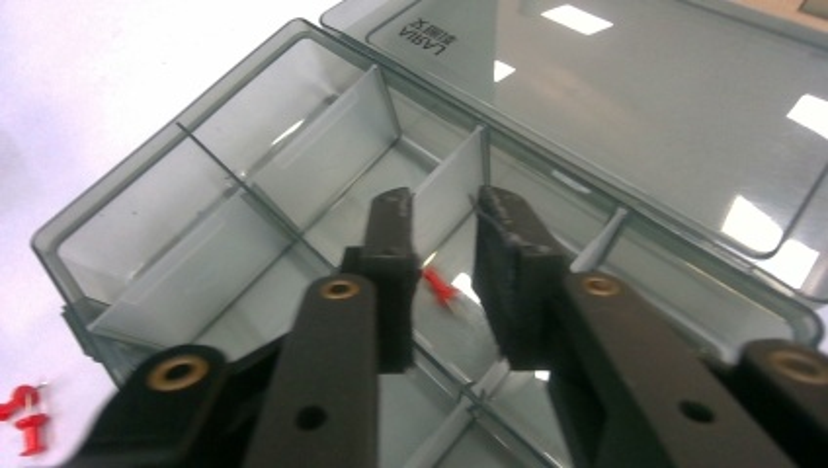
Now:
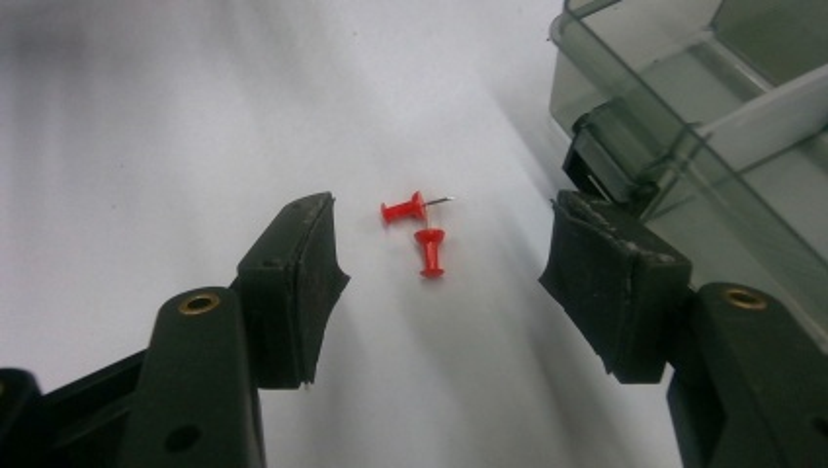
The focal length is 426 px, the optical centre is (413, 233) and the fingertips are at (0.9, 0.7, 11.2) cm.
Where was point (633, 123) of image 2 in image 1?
[77, 320]
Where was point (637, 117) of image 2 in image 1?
[76, 317]
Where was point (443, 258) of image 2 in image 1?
[44, 435]
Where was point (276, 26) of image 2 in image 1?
out of view
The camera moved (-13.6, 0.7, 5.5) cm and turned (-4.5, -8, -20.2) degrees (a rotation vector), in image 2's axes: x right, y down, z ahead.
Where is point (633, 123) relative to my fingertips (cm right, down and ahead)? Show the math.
Same point in image 1: (77, 320)
Lens distortion: small
Corrected for the turn = (77, 320) rotated by (4.5, 8, 20.2) degrees = (162, 180)
Shift in x = 162 - 633 = -471 px
Pixels from centre = 162 - 413 = -251 px
Depth = (focal length · move right - pixels from centre · move ahead) / shift = (426 · (-13.6) - (-251) · 5.5) / (-471) = (-5793.6 - (-1380.5)) / (-471) = -4413.1 / (-471) = 9.4 cm
Right of the camera = (x - centre x) · depth / focal length = (633 - 413) · 9.4 / 426 = 4.9 cm
Down from the camera = (y - centre y) · depth / focal length = (123 - 233) · 9.4 / 426 = -2.4 cm
From the fingertips = (right, down, depth) - fingertips = (4.9, -2.4, 9.4) - (0.9, 0.7, 11.2) = (4.0, -3.1, -1.8) cm
Would the fingertips close on that exact spot? no
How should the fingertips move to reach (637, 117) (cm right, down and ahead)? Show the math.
Same point in image 1: (76, 317)
Lens distortion: small
Corrected for the turn = (76, 317) rotated by (4.5, 8, 20.2) degrees = (162, 177)
Shift in x = 162 - 637 = -475 px
Pixels from centre = 162 - 413 = -251 px
Depth = (focal length · move right - pixels from centre · move ahead) / shift = (426 · (-13.6) - (-251) · 5.5) / (-475) = (-5793.6 - (-1380.5)) / (-475) = -4413.1 / (-475) = 9.3 cm
Right of the camera = (x - centre x) · depth / focal length = (637 - 413) · 9.3 / 426 = 4.9 cm
Down from the camera = (y - centre y) · depth / focal length = (117 - 233) · 9.3 / 426 = -2.5 cm
From the fingertips = (right, down, depth) - fingertips = (4.9, -2.5, 9.3) - (0.9, 0.7, 11.2) = (4.0, -3.2, -1.9) cm
Would the fingertips close on that exact spot? no
